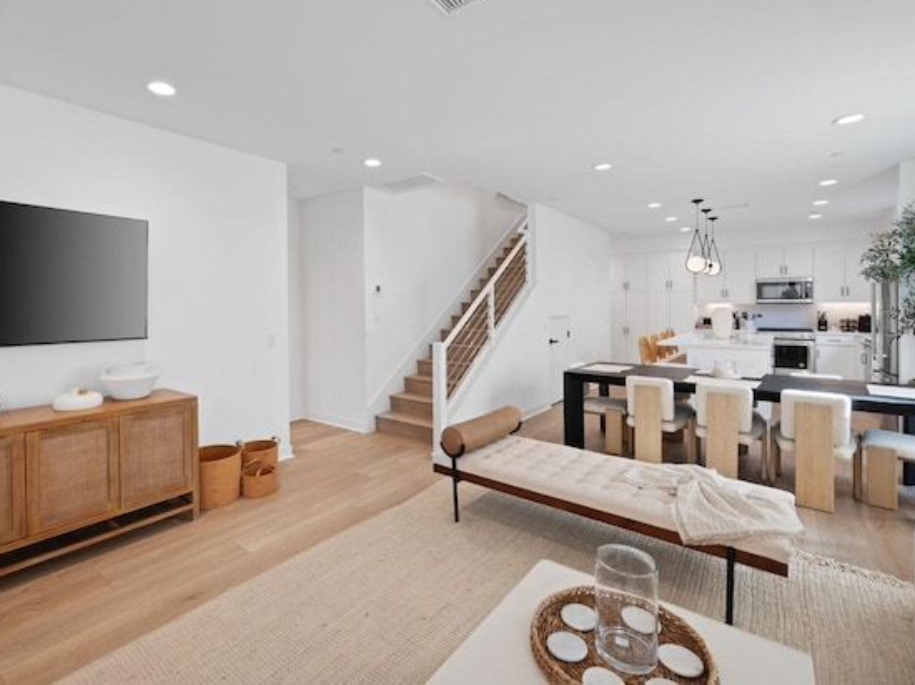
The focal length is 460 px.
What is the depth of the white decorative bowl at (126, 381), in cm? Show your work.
Endpoints: (101, 383), (159, 375)
Physical span ≈ 38.5 cm
Span in pixels = √((159 - 101)² + (383 - 375)²) = 59 px
Distance = focal length · physical span / span in pixels = 460 · 38.5 / 59 = 300.2 cm
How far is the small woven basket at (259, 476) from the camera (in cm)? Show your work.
Endpoints: (257, 459), (257, 498)
Physical span ≈ 30.4 cm
Span in pixels = 498 - 459 = 39 px
Distance = focal length · physical span / span in pixels = 460 · 30.4 / 39 = 358.6 cm
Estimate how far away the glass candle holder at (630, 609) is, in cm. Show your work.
Endpoints: (624, 544), (627, 674)
Physical span ≈ 38.4 cm
Span in pixels = √((627 - 624)² + (674 - 544)²) = 130 px
Distance = focal length · physical span / span in pixels = 460 · 38.4 / 130 = 135.9 cm
